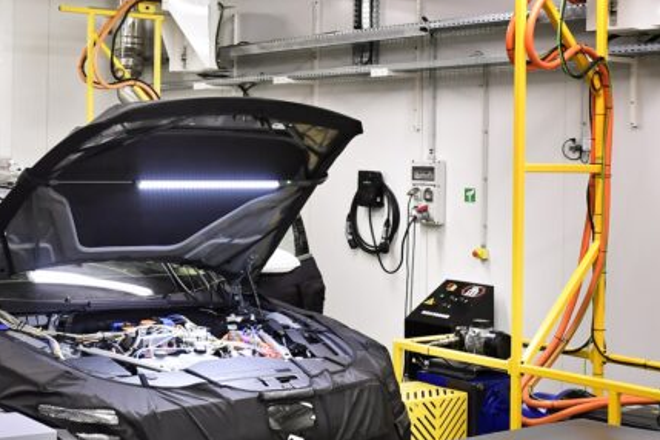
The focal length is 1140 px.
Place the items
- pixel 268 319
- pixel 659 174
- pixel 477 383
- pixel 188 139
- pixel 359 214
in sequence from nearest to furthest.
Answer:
pixel 188 139 < pixel 268 319 < pixel 477 383 < pixel 659 174 < pixel 359 214

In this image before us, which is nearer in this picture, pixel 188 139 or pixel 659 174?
pixel 188 139

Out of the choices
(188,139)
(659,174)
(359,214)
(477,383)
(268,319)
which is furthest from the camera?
(359,214)

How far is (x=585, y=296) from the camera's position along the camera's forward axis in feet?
19.8

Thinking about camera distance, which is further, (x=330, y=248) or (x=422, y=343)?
(x=330, y=248)

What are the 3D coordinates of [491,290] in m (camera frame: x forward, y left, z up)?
(7.80, -1.07, -0.48)

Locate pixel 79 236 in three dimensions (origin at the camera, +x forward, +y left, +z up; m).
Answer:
(4.19, 0.94, -0.06)

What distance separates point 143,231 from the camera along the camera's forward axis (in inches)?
172

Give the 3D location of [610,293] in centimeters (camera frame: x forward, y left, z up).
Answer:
(740, -174, -47)

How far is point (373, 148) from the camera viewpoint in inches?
353

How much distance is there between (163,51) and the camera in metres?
10.1

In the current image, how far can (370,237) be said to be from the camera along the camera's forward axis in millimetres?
8959

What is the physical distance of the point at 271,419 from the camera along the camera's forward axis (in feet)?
12.2

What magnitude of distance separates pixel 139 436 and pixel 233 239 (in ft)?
4.65

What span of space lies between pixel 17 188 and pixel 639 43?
433 centimetres

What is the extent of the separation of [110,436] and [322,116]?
1.47 metres

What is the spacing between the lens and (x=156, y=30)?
29.8 ft

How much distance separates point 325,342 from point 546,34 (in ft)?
12.3

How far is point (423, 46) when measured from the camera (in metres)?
8.61

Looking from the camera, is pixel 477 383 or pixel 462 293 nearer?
pixel 477 383

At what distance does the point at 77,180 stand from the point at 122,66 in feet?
18.2

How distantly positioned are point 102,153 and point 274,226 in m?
1.16

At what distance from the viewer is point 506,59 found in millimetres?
7733
